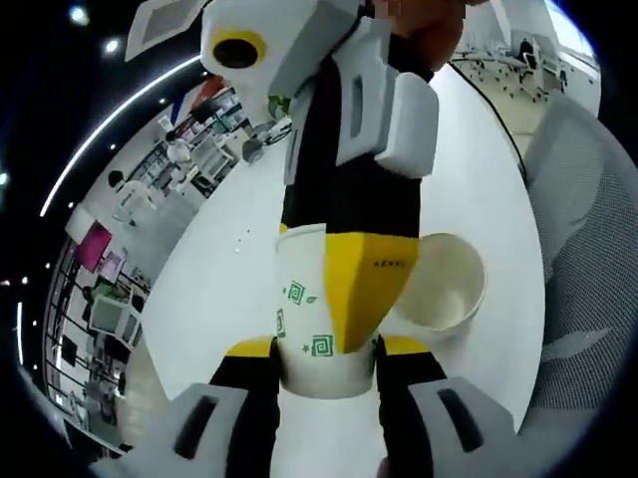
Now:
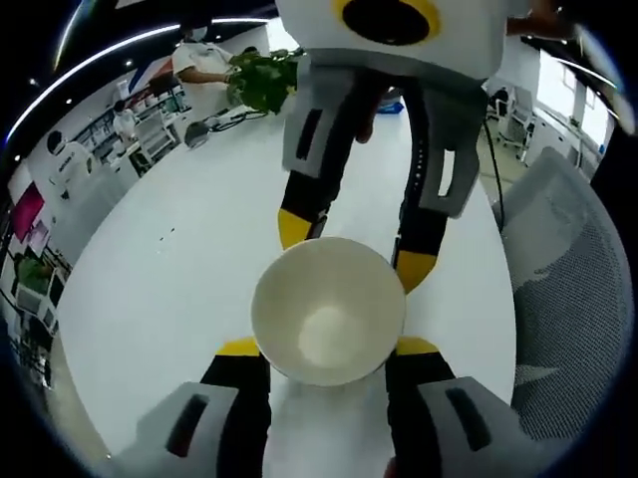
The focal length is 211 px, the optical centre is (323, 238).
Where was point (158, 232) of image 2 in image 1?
[233, 236]
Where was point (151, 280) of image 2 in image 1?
[231, 274]
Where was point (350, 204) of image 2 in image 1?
hidden
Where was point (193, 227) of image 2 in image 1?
[264, 227]
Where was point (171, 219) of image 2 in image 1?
[244, 225]
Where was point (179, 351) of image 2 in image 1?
[256, 322]
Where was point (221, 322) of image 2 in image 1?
hidden
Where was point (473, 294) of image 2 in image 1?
[499, 251]
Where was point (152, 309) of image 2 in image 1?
[233, 295]
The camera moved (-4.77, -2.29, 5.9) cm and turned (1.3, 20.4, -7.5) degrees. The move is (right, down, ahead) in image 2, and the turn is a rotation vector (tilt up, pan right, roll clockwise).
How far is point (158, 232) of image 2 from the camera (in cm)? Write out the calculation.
Same point in image 1: (233, 236)
Lens distortion: too large to triangulate
Estimated depth ≈ 36.2 cm
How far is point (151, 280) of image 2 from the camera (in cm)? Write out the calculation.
Same point in image 1: (231, 274)
Lens distortion: too large to triangulate
Estimated depth ≈ 27.9 cm
